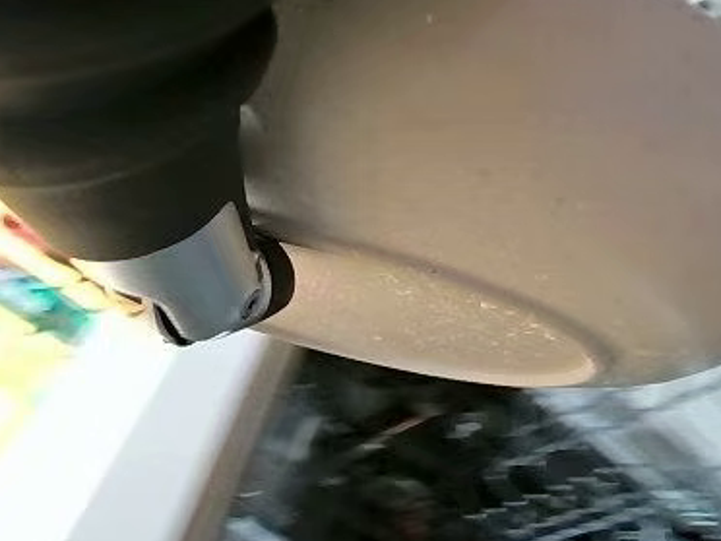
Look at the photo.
Is the spot at pixel (481, 293) less than 2.5 in out from the lens? Format: JSON
Answer:
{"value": false}
How far does the spot at pixel (119, 146) sit from the spot at pixel (481, 293), in inches? Format: JSON
Answer:
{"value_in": 2.7}
The spot at pixel (239, 175) is how far from the camera, in inches? Format: JSON
Answer:
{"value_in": 3.3}
Estimate depth: the spot at pixel (119, 146). I need it in inches. Format: JSON
Answer:
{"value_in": 2.5}
please estimate depth for the spot at pixel (425, 33)
I need it in inches. Format: JSON
Answer:
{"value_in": 3.3}
closer one? the spot at pixel (161, 136) / the spot at pixel (644, 204)
Format: JSON
Answer:
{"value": "spot at pixel (161, 136)"}
Camera-to-spot at pixel (200, 208) range, in inches? Format: JSON
Answer:
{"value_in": 3.3}
How far is the spot at pixel (239, 175) to the spot at pixel (161, 136), in inches? Format: JSON
Answer:
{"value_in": 0.7}
